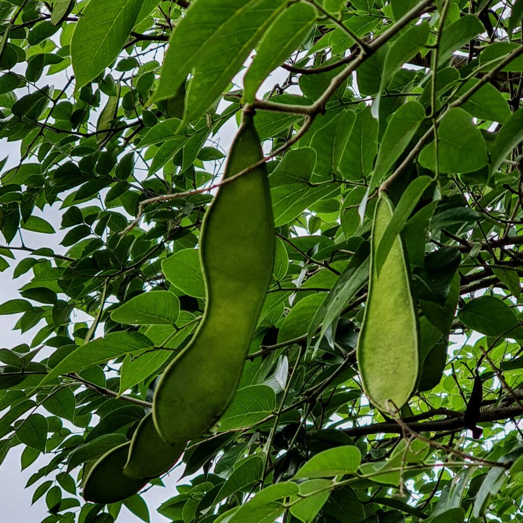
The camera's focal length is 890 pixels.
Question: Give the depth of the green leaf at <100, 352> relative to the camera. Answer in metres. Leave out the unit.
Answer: 0.519

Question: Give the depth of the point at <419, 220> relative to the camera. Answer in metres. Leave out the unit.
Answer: 0.414

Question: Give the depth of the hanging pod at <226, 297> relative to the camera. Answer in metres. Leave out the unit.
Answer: 0.399

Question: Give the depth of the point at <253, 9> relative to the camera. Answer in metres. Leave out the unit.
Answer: 0.368

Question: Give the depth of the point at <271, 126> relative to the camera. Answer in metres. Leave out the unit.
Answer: 0.569

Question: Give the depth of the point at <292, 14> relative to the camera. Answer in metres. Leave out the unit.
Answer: 0.366

